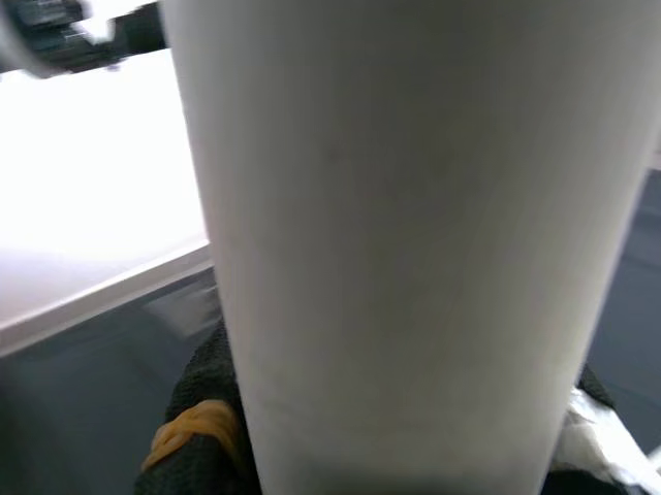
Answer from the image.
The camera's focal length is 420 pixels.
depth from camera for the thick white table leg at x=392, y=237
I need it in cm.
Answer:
Approximately 5 cm
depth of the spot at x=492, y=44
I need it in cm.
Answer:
Approximately 4 cm
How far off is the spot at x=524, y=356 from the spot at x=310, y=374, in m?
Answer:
Approximately 0.03 m
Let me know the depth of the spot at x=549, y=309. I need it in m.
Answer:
Approximately 0.05 m
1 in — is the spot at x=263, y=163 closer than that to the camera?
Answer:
No
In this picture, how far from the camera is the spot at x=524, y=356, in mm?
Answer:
Approximately 54 mm
